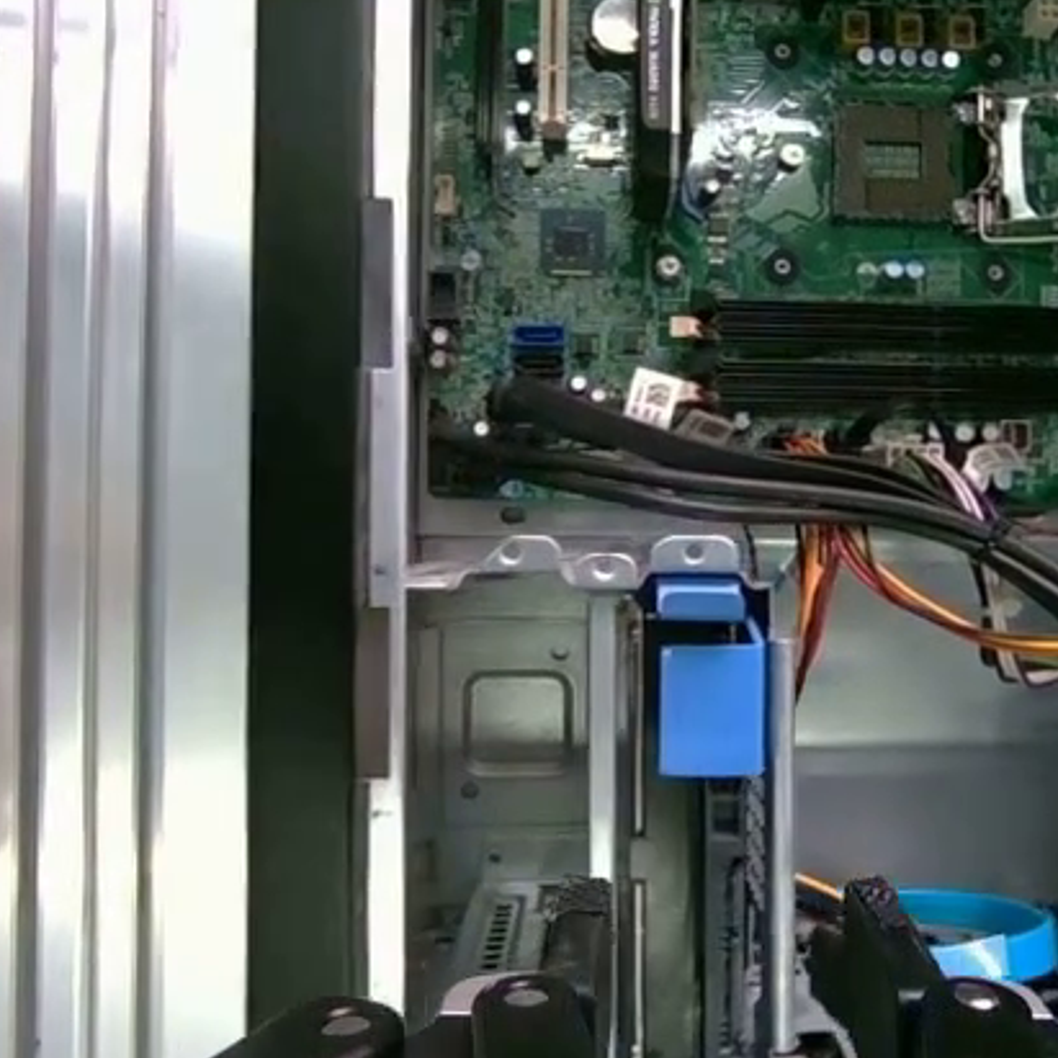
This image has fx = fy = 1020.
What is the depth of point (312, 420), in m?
0.18
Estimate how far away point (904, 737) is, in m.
0.37
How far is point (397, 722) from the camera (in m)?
0.19
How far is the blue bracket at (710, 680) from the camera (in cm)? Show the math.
True size ≈ 4.0 cm
Opposite edges: (710, 577), (710, 778)
Size in pixels = 778 - 577 = 201 px
Depth = focal length · true size / size in pixels = 1020 · 4.0 / 201 = 20.3 cm
